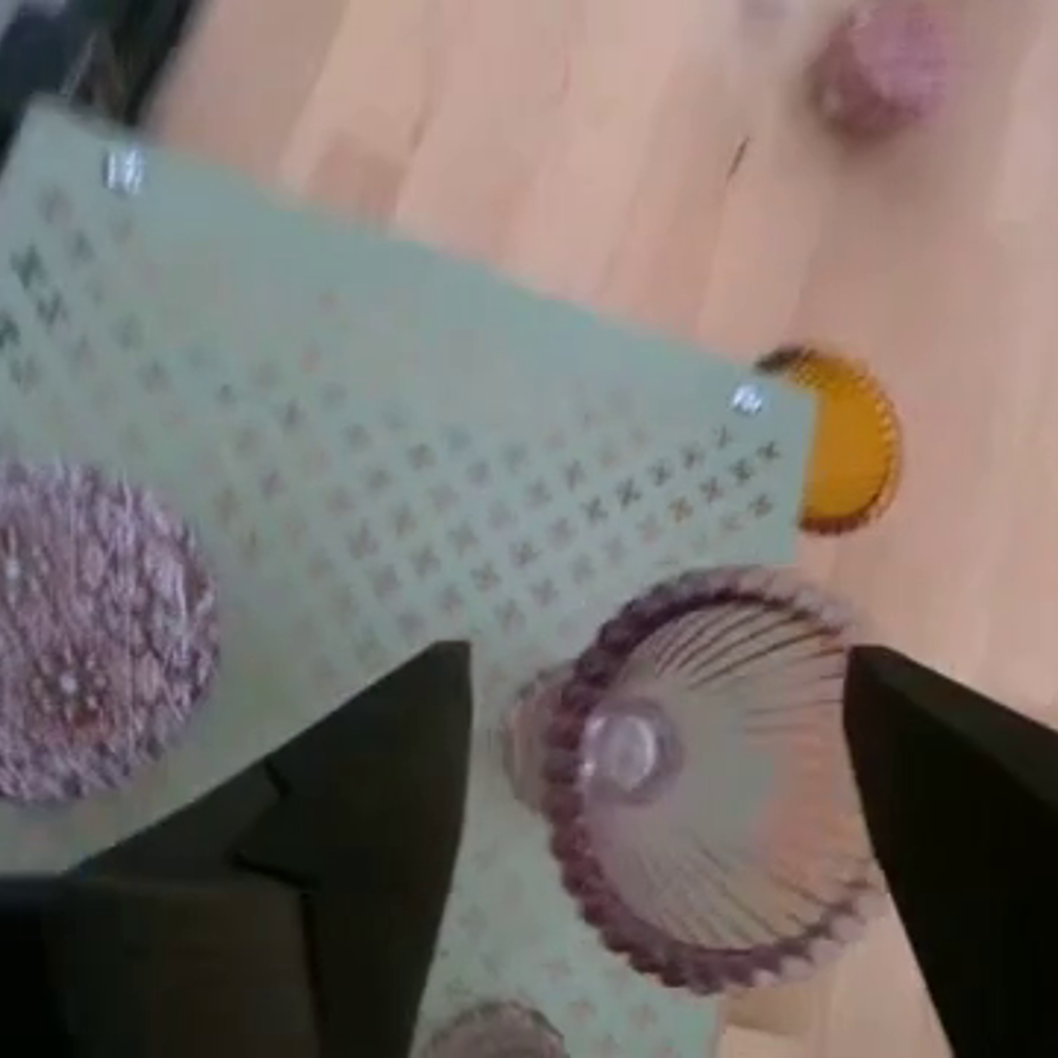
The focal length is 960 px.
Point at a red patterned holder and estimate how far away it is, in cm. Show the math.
Location: (33, 615)
Opposite edges: (29, 465), (29, 800)
Apparent size = 800 - 465 = 335 px
Physical size ≈ 6.0 cm
Depth = focal length · physical size / apparent size = 960 · 6.0 / 335 = 17.2 cm
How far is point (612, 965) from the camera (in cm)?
23.5
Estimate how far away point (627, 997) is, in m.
0.235
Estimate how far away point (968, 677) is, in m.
0.450
